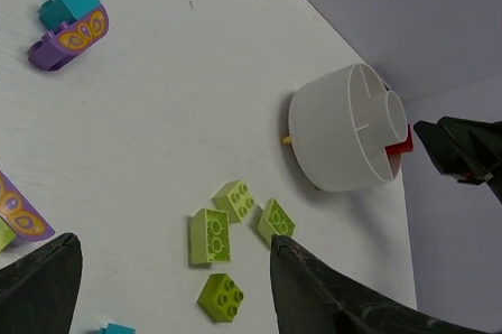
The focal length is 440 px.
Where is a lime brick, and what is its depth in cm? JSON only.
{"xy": [222, 297], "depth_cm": 38.2}
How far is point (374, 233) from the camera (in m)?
0.701
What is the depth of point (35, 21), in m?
0.323
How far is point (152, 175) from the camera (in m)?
0.380
